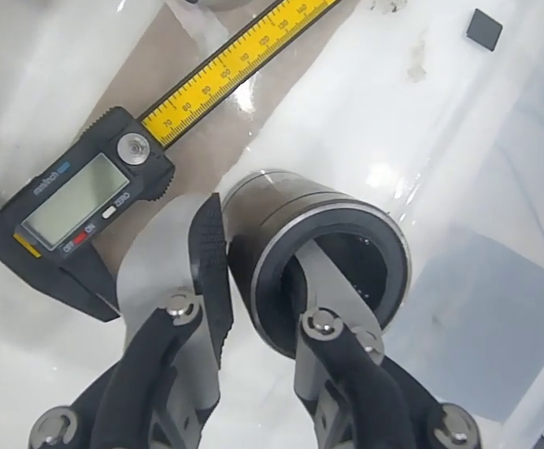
Prompt: Report the depth value at the spot at 360,9. Report lengths in cm. Round it.
Response: 16 centimetres

Prompt: Give me the range from the camera to the cylinder at 268,216. Report lengths in cm. Round it.
Response: 12 centimetres

Prompt: From the camera, how far is the bearing at 308,213 in cm? Round it.
Response: 12 centimetres

